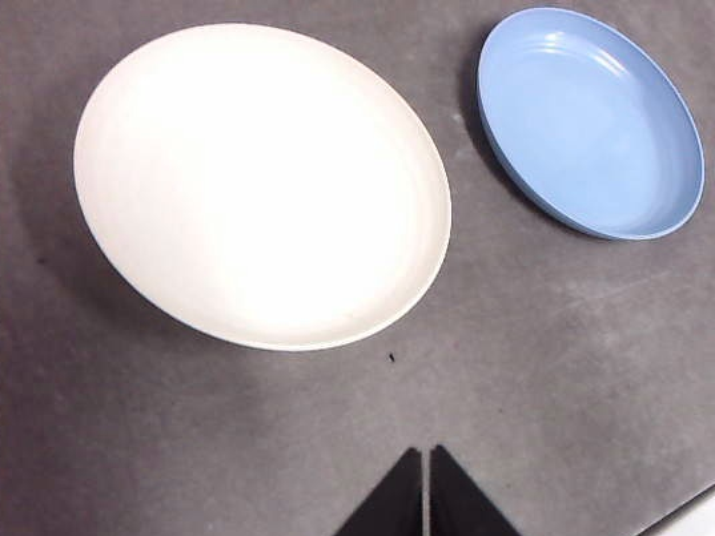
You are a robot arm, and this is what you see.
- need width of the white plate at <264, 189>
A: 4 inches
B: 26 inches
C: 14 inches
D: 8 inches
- D
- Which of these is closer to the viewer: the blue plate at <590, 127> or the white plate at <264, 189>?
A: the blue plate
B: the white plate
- B
